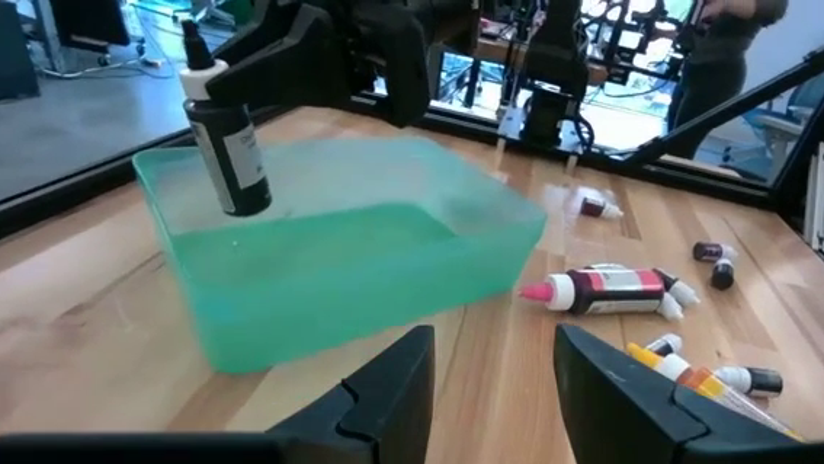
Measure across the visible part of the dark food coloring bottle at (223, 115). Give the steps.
Real size ≈ 3.4 cm
Opposite edges: (192, 128), (246, 107)
Size in the image = √((246 − 192)² + (128 − 107)²) = 58 px
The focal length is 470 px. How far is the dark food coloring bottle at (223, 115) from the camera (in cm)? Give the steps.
Depth = focal length × real size / size in the image = 470 × 3.4 / 58 = 27.6 cm
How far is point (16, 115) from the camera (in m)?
2.433
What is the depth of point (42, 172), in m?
2.025
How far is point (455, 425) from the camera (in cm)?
26.5
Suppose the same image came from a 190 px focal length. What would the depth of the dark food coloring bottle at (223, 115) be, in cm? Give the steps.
Depth = focal length × real size / size in the image = 190 × 3.4 / 58 = 11.1 cm
